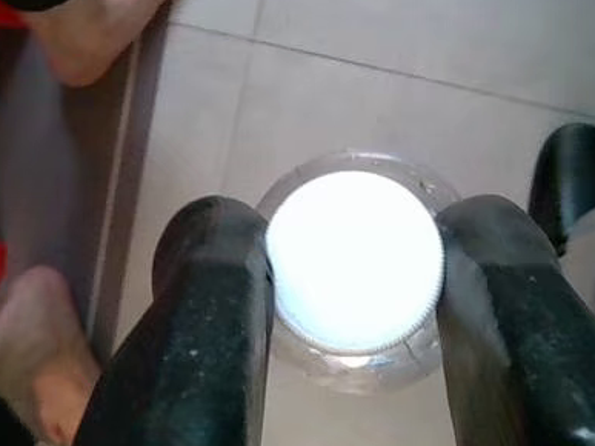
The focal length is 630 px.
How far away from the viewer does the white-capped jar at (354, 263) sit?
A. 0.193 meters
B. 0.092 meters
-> B
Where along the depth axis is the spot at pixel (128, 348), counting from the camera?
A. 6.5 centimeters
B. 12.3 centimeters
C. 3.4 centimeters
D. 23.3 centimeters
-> A
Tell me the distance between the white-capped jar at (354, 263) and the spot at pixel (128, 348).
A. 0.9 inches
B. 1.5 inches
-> B
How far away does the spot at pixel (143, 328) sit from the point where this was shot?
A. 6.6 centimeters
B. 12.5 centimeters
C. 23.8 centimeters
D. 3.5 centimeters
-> A
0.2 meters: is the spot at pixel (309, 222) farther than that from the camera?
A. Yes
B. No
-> B
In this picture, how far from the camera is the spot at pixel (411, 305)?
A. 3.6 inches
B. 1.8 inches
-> A
